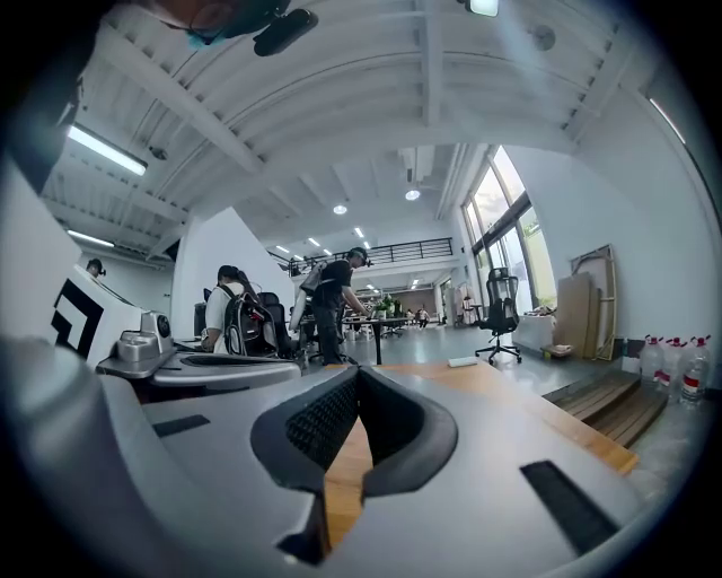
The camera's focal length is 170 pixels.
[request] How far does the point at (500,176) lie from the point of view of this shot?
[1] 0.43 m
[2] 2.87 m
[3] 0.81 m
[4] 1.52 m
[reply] 2
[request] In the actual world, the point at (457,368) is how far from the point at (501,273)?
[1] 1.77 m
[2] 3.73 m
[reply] 1
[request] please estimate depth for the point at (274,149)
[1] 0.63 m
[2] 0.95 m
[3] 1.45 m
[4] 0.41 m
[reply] 3
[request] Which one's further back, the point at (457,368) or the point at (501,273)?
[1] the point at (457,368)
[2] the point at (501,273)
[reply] 2
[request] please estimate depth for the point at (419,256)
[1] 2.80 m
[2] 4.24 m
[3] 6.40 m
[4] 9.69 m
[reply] 3
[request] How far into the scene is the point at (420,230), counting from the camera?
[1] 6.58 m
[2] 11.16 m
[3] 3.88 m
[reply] 1
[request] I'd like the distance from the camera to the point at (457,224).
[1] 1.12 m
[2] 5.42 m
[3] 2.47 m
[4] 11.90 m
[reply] 2
